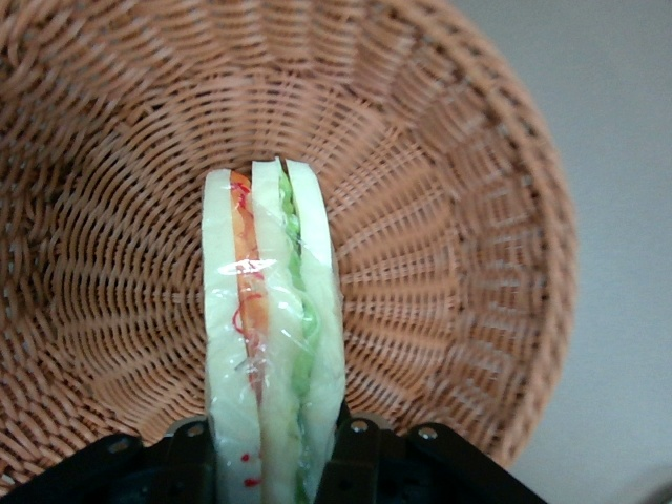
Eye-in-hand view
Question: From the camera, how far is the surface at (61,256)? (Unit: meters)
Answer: 0.206 meters

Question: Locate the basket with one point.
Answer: (441,210)

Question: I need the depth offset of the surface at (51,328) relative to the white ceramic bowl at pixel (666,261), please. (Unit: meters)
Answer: This image doesn't seem to have a white ceramic bowl in it.

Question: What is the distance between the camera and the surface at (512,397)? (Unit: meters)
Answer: 0.192 meters

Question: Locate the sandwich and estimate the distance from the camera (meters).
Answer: (276,335), 0.123 meters

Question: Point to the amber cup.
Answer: I can't see the amber cup here.

